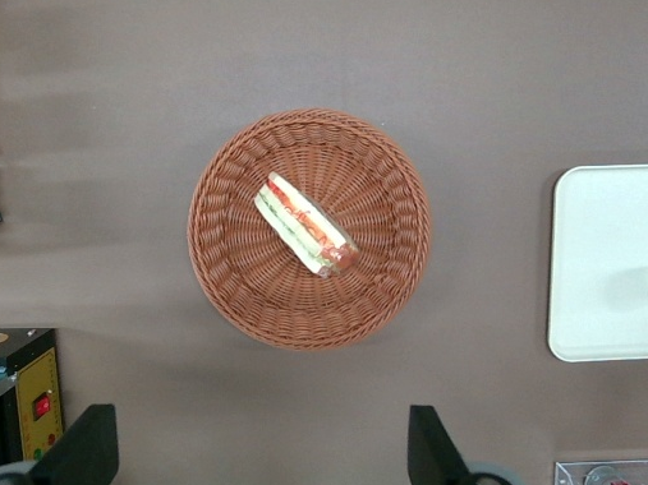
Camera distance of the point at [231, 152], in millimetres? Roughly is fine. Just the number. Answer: 561
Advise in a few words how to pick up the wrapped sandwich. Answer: Grip gently across its narrow width
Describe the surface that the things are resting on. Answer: They are resting on a plain, smooth grey surface.
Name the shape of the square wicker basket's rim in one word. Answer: Round
